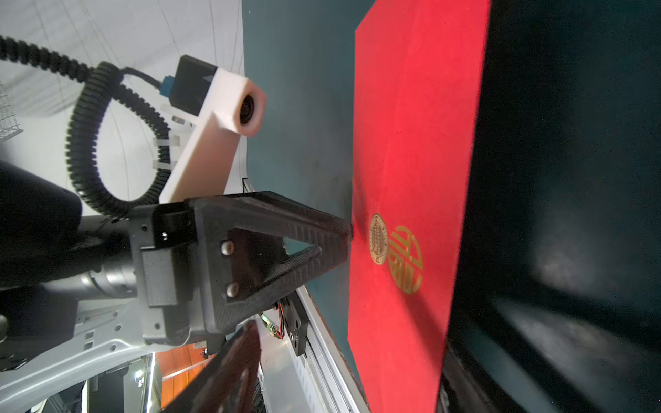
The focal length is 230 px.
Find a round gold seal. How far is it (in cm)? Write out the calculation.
Pixel: (377, 227)
Edges: (378, 214), (378, 264)
Size in the image = 264 − 214 = 50 px
True size ≈ 2.5 cm
Distance = focal length × true size / size in the image = 230 × 2.5 / 50 = 11.5 cm
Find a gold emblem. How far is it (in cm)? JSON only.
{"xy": [405, 255], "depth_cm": 9.9}
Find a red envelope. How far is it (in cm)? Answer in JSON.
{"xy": [421, 40], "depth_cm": 8.2}
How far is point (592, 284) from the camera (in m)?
0.069
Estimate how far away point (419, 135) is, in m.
0.086
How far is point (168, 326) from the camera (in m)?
0.112
